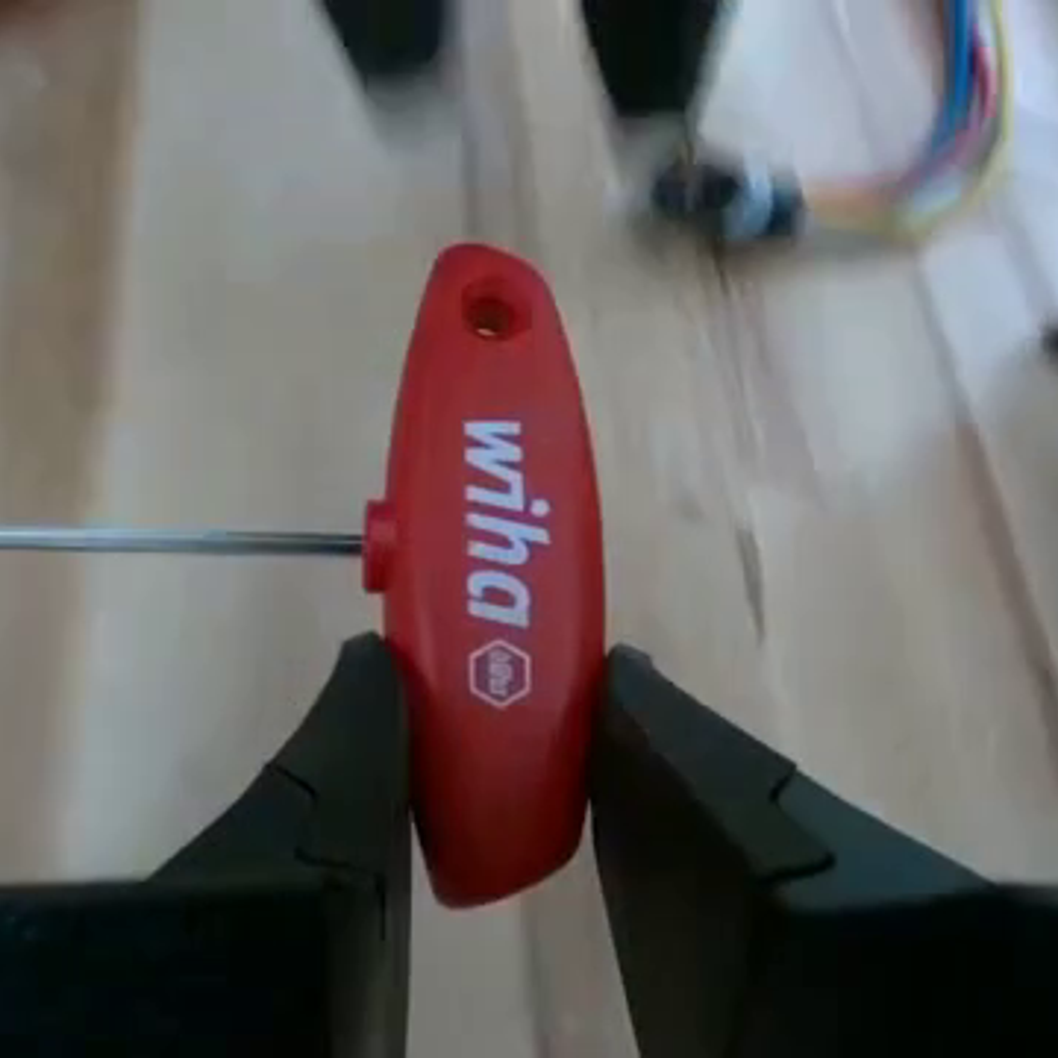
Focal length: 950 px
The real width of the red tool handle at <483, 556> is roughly 0.026 m.
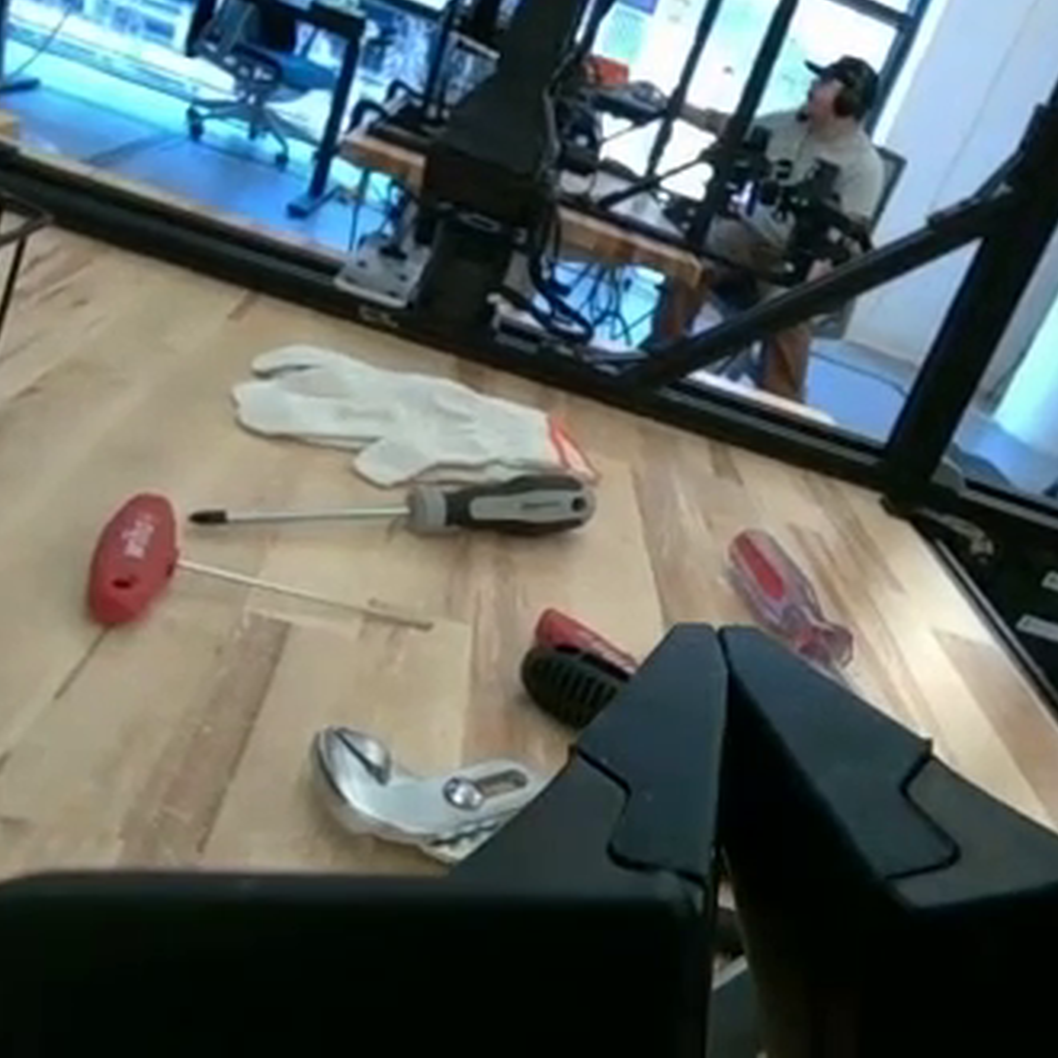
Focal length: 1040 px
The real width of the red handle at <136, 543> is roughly 0.024 m.
